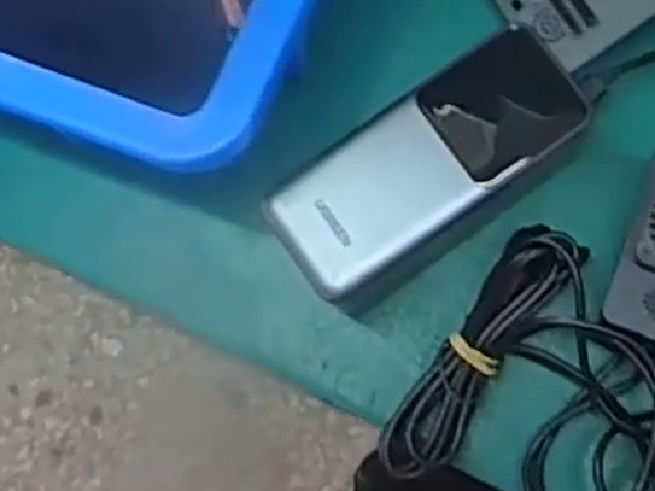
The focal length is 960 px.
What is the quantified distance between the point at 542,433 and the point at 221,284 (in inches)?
5.92

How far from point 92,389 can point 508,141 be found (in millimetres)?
967

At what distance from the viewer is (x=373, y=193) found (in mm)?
371

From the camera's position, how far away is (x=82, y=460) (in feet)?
4.033

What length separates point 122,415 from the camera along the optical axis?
4.040ft

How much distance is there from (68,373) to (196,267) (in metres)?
0.874

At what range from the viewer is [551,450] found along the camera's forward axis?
1.273 ft

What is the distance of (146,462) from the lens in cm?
121.6

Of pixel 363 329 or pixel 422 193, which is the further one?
pixel 363 329

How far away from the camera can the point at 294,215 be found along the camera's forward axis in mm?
375

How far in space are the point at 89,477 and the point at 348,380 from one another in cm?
89.1

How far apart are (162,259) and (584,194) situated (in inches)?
7.27

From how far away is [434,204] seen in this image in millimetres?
366

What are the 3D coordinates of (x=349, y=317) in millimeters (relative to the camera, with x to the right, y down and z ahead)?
(10, 31, 415)

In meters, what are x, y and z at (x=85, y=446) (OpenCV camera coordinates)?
(-0.287, 0.243, 1.233)

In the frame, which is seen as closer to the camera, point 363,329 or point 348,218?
point 348,218

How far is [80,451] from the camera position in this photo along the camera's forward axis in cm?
123.2

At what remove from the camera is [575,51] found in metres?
0.399

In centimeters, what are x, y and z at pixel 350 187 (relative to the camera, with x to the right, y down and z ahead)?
(1.0, -2.2, 37.3)

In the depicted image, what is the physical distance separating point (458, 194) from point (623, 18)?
0.110m
